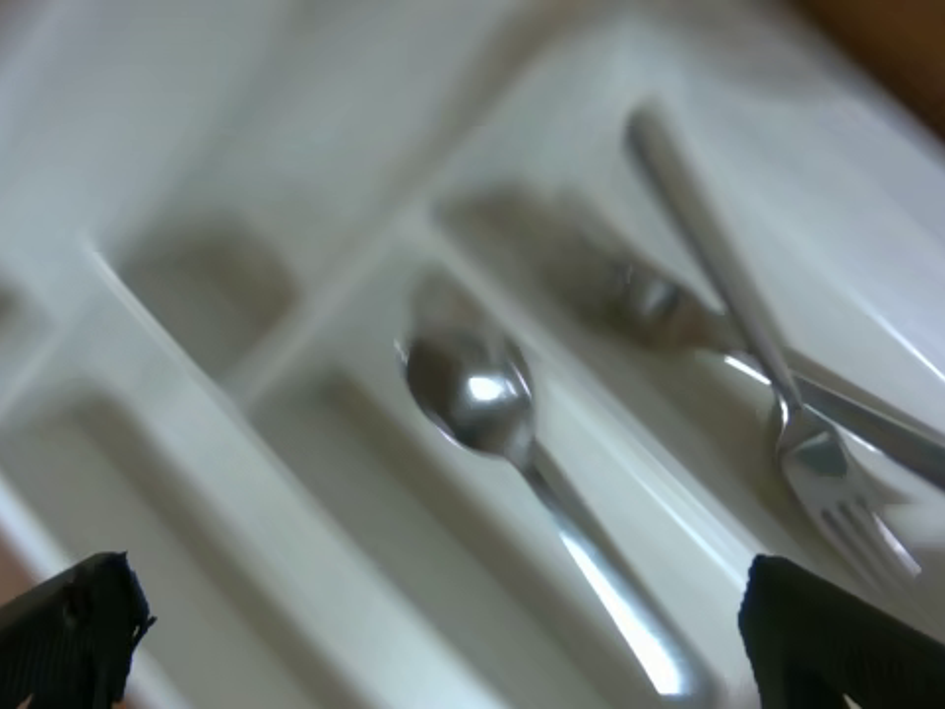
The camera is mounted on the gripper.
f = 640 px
Operator: If someone named the wrong side of the spoon at x=469, y=385 for the utensil at x=823, y=473 from the camera's view, which side would the error say: left or right?
Robot: Left
Operator: When the spoon at x=469, y=385 is pulled away from the utensil at x=823, y=473, which side of the spoon at x=469, y=385 goes first, left or right?
Robot: Left
